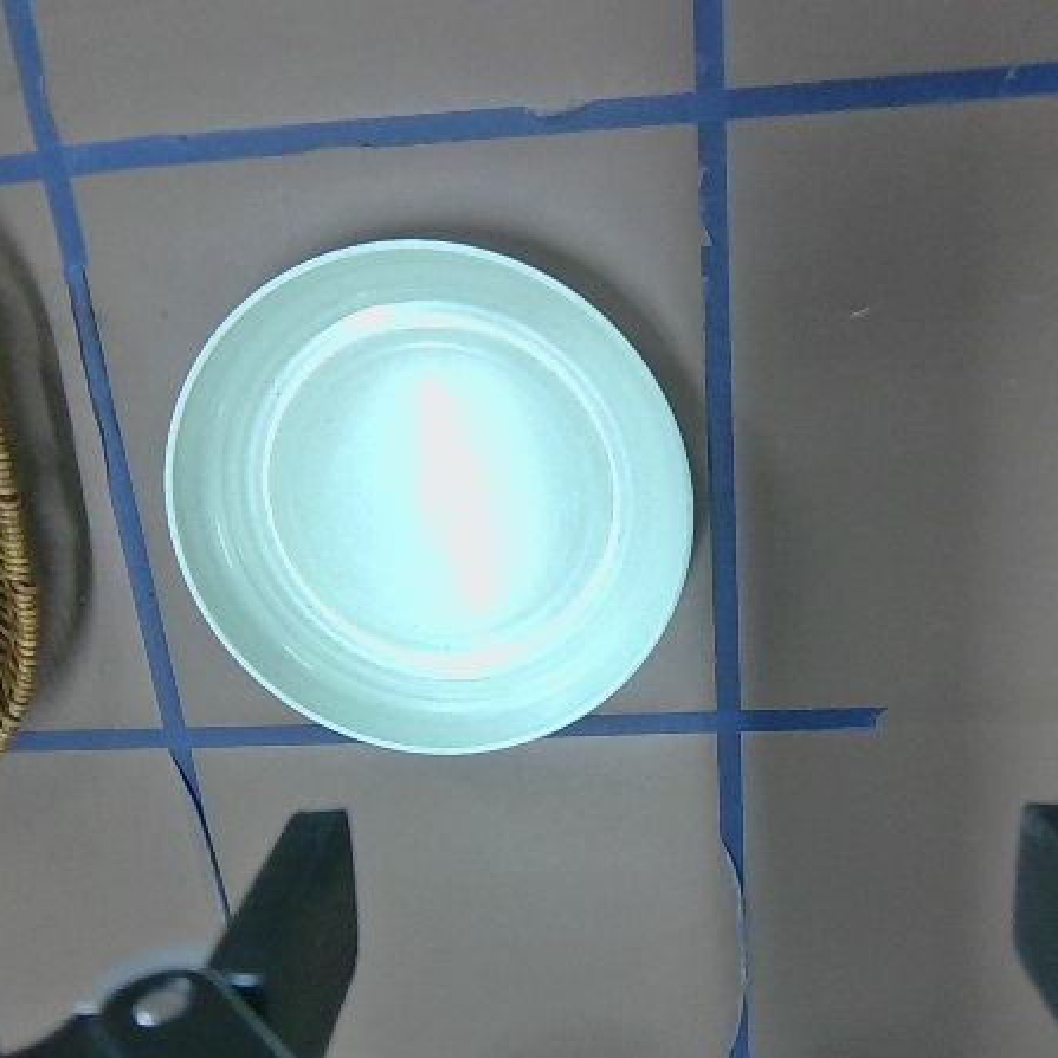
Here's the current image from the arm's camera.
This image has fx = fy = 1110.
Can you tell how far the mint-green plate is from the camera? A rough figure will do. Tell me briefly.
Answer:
Estimated at 42 cm.
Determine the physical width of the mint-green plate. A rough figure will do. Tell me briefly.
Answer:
Best guess: 20 cm.
